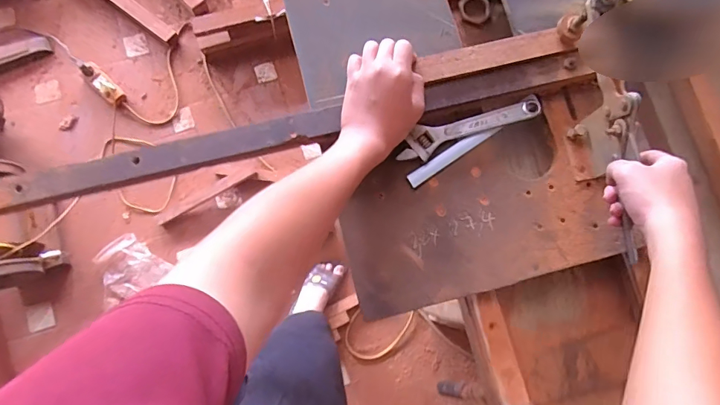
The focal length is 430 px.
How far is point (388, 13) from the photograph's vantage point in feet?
1.856

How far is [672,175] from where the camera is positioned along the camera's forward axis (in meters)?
0.403

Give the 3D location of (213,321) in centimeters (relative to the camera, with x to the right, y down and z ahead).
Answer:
(-7.3, 5.9, 21.5)

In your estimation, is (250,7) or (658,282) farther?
(250,7)

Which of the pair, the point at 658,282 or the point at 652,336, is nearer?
the point at 652,336

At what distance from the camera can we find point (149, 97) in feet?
4.666

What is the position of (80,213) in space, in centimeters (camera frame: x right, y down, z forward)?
(-82.4, 3.2, 127.9)

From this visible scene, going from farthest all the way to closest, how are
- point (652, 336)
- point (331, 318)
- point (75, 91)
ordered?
point (75, 91) > point (331, 318) > point (652, 336)

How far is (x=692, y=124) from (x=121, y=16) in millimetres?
1668

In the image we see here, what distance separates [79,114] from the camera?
4.557 feet

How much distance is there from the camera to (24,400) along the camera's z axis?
155mm

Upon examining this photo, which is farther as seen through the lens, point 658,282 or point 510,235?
point 510,235

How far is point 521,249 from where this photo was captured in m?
0.505

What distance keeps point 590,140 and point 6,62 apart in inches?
68.89

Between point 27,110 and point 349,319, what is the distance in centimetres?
124.5

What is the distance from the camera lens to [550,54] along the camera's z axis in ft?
1.737

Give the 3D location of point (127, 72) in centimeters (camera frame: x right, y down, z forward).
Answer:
(-77.7, -43.4, 144.8)

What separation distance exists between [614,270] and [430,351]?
32.97 inches

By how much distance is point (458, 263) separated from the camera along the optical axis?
49.9cm

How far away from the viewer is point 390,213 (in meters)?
0.504

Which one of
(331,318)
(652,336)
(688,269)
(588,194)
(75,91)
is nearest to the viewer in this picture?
(652,336)

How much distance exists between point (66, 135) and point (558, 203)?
1460mm

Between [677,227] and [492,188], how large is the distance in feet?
0.646
